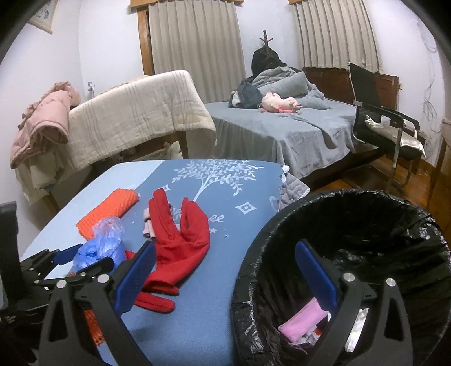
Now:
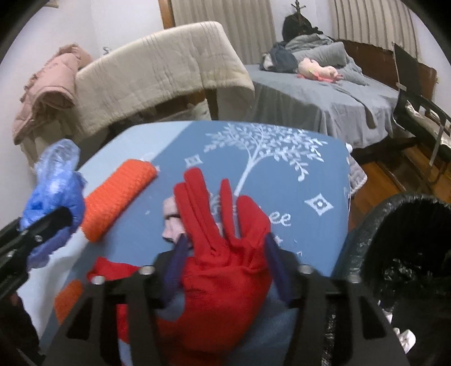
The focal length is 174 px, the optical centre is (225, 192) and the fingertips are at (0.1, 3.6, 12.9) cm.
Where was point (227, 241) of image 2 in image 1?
[180, 231]
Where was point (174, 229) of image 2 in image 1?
[150, 227]
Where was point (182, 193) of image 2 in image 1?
[152, 205]
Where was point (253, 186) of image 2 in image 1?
[202, 201]
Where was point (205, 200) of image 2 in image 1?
[165, 207]
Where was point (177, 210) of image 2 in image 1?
[149, 215]
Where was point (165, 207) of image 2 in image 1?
[144, 214]
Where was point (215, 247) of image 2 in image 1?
[173, 234]
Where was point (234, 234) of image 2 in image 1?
[186, 227]
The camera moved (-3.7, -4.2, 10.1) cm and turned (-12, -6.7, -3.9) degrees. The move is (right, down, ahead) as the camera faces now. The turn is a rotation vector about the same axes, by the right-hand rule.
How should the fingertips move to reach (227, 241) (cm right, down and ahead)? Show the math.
Match in image 1: (180, 231)
Lens distortion: small
Corrected for the turn = (180, 231) rotated by (12, 6.7, 3.9) degrees = (201, 191)
Parallax in y = 191 - 241 = -50 px
Pixels from centre = 191 - 192 = -1 px
Depth = (focal length * move down - pixels from centre * move ahead) / parallax = (174 * (-4.2) - (-1) * 10.1) / (-50) = (-730.8 - (-10.1)) / (-50) = -720.7 / (-50) = 14.4 cm
Right of the camera ≈ 0.1 cm
Down from the camera ≈ 4.2 cm
Offset = (right, down, depth) - fingertips = (0.1, 4.2, 14.4) - (0.1, 3.6, 12.9) = (0.0, 0.6, 1.5) cm
Between the fingers? maybe
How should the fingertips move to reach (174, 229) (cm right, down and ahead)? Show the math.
Match in image 1: (150, 227)
Lens distortion: small
Corrected for the turn = (150, 227) rotated by (12, 6.7, 3.9) degrees = (173, 185)
Parallax in y = 185 - 229 = -44 px
Pixels from centre = 185 - 192 = -7 px
Depth = (focal length * move down - pixels from centre * move ahead) / parallax = (174 * (-4.2) - (-7) * 10.1) / (-44) = (-730.8 - (-70.7)) / (-44) = -660.1 / (-44) = 15.0 cm
Right of the camera ≈ -4.6 cm
Down from the camera ≈ 3.4 cm
Offset = (right, down, depth) - fingertips = (-4.6, 3.4, 15.0) - (0.1, 3.6, 12.9) = (-4.7, -0.2, 2.1) cm
Between the fingers? no
